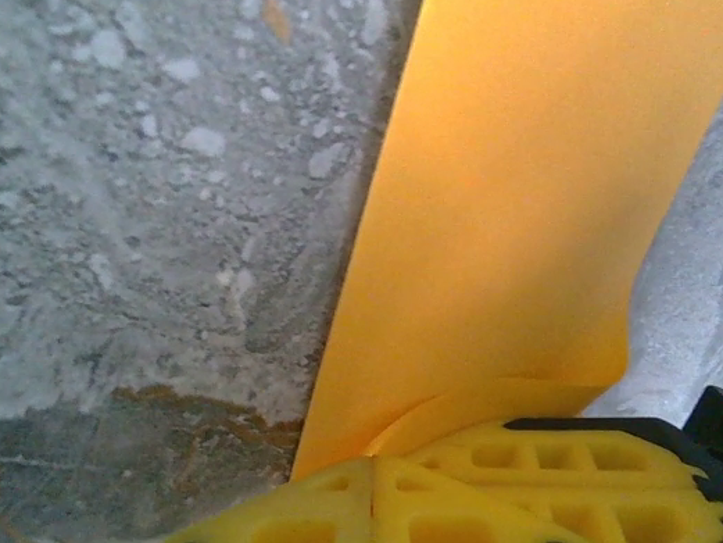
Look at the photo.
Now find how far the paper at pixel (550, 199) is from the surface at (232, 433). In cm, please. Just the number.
6.8
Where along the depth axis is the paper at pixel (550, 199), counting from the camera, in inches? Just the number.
3.9
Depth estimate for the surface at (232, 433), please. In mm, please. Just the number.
81
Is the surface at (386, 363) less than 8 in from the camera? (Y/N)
Y.
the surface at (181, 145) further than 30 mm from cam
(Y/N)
Y.
